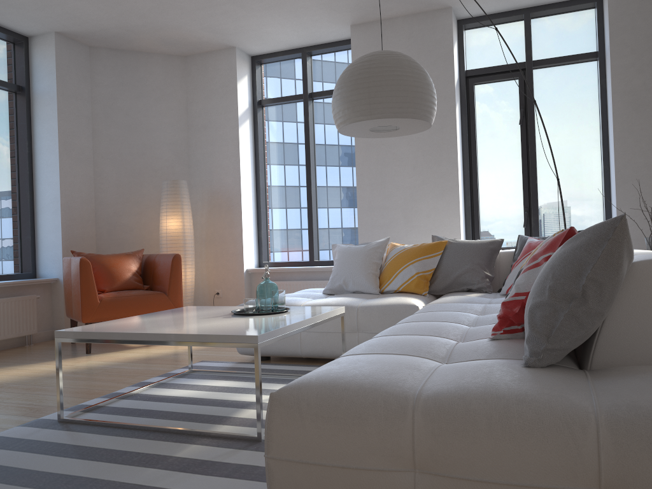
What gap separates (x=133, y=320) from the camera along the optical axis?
3.00 metres

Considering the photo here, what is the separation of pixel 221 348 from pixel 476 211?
9.21 ft

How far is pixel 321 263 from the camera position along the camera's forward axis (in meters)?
6.11

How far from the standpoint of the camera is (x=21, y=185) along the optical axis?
559 cm

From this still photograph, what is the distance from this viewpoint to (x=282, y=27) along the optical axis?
5612 mm

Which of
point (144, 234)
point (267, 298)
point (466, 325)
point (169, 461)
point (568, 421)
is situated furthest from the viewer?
point (144, 234)

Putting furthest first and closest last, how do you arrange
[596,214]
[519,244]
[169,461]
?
[596,214], [519,244], [169,461]

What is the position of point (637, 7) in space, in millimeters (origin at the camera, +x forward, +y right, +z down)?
(4723, 2607, -1979)

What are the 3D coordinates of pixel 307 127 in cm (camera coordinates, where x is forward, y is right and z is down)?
(616, -20, -128)

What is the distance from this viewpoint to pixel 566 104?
17.6 ft

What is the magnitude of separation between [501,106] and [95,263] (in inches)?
162

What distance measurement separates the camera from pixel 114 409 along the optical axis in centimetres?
288

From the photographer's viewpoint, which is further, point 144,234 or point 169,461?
point 144,234

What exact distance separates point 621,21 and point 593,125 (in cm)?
92

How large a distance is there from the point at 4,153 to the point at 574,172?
5459mm

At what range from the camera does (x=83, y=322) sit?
4.58 m

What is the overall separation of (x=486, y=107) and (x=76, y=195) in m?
4.19

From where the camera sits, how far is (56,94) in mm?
5492

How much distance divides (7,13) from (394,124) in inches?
158

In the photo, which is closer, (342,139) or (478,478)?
(478,478)

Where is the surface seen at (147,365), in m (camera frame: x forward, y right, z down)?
(4.06, -1.28, 0.87)

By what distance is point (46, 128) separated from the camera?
18.2ft
